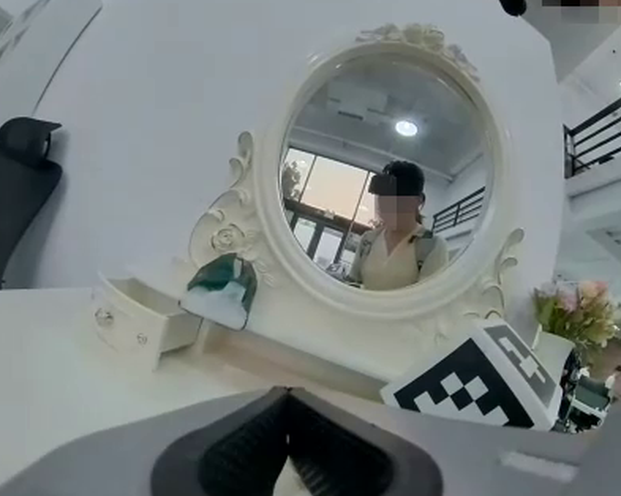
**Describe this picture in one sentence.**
A gripper points towards a white dressing table with an ornate mirror, an open drawer with a green and white item by it, a black-and-white patterned block and some flowers, and a person is reflected in the mirror.

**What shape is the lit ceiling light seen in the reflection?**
Round

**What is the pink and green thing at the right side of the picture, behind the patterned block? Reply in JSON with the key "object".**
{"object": "bunch of flowers"}

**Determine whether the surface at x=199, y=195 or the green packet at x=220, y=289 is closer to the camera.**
The green packet at x=220, y=289.

